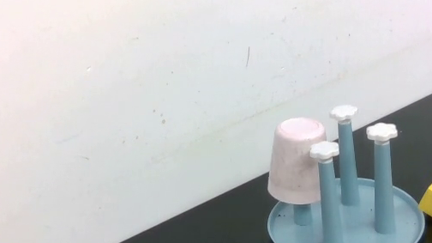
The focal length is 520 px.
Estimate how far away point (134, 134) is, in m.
0.701
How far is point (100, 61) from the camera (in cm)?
63.8
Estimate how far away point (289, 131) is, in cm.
63.7
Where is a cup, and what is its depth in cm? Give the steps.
Position in the image: (296, 161)
Opposite edges: (292, 204), (301, 117)
Size in pixels = √((301 - 292)² + (204 - 117)²) = 87 px
True size ≈ 10.9 cm
Distance from the camera = focal length × true size / size in pixels = 520 × 10.9 / 87 = 65.1 cm
